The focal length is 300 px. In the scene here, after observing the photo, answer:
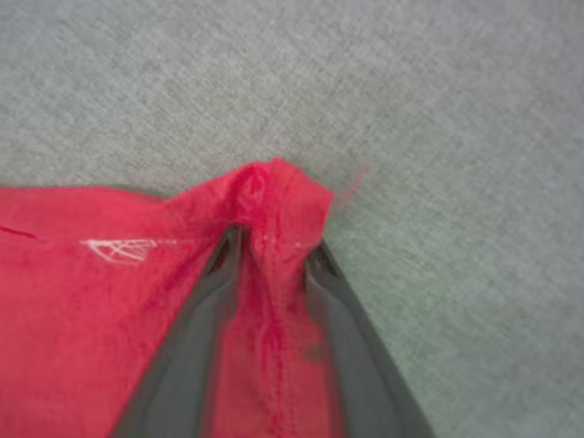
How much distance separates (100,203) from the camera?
83 millimetres

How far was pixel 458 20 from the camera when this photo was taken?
0.310ft

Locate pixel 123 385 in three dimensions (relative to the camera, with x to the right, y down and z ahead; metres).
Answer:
(-0.052, 0.052, 0.087)

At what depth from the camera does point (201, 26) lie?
0.278ft

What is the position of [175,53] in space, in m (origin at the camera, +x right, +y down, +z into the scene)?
(-0.035, -0.050, 0.084)

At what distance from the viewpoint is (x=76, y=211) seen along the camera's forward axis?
8.2cm

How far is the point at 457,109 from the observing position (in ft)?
0.316

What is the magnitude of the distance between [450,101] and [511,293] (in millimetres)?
67

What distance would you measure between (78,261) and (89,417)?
5.0 cm

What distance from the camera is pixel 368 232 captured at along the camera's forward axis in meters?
0.096

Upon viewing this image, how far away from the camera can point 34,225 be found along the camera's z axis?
0.263 ft

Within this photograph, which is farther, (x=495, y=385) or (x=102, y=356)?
(x=495, y=385)

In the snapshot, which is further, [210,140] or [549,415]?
[549,415]

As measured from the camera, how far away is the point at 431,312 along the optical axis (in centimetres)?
10.2

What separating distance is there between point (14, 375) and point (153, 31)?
0.377 ft

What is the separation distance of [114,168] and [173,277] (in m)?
0.038

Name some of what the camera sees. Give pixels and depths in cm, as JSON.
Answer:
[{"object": "small white logo", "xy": [120, 249], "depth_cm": 8.3}]
